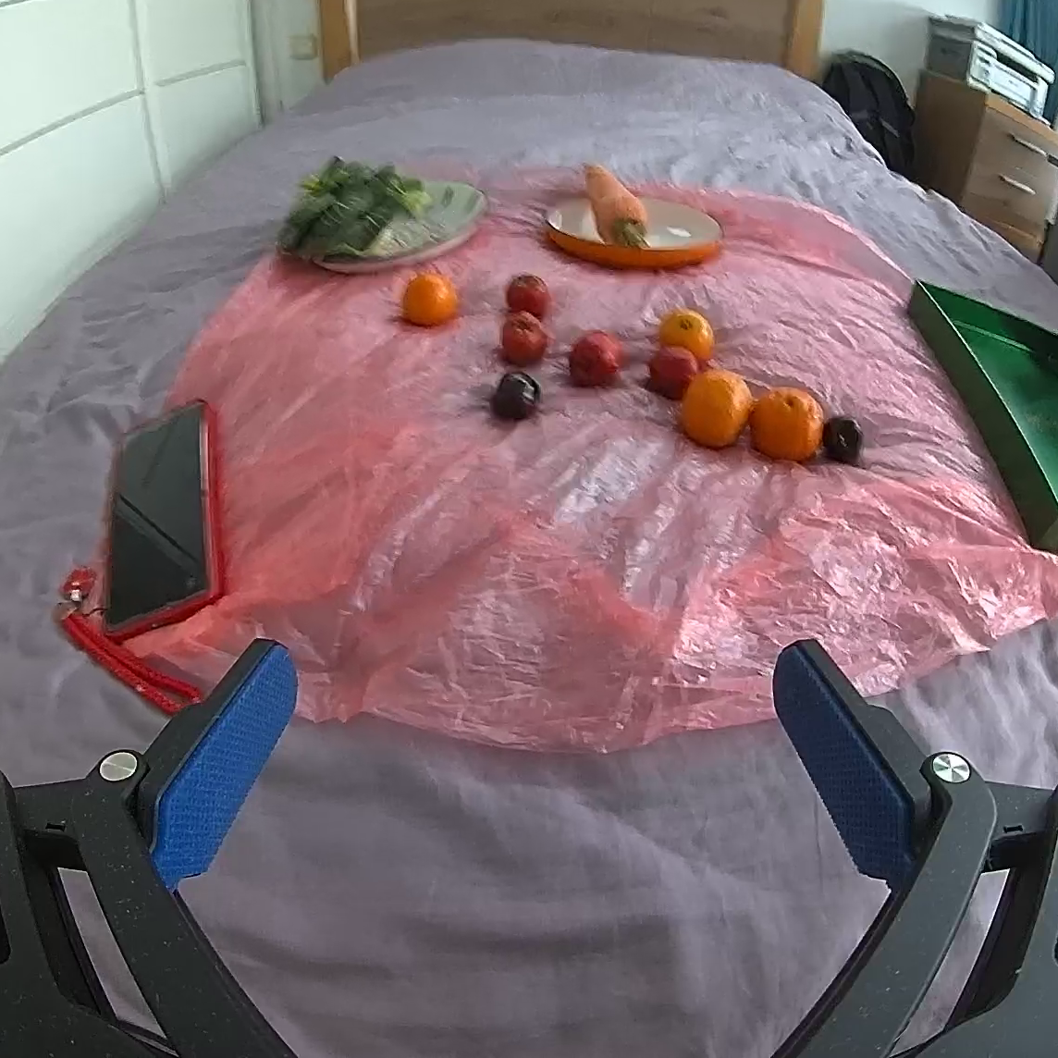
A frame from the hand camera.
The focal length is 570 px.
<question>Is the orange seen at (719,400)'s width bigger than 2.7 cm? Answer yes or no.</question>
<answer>yes</answer>
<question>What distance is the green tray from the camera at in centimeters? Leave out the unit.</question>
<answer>38.7</answer>
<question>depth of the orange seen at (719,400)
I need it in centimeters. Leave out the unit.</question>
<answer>29.9</answer>
